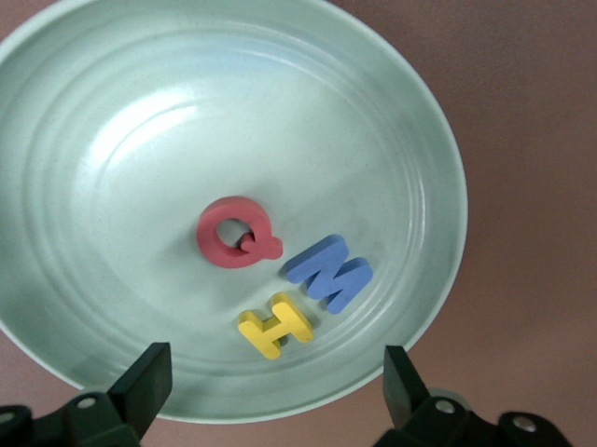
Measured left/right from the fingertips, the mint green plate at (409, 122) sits 5.2 cm to the right.
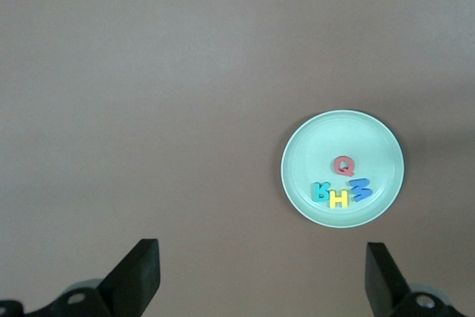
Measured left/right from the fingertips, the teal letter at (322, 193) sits 7.2 cm to the right.
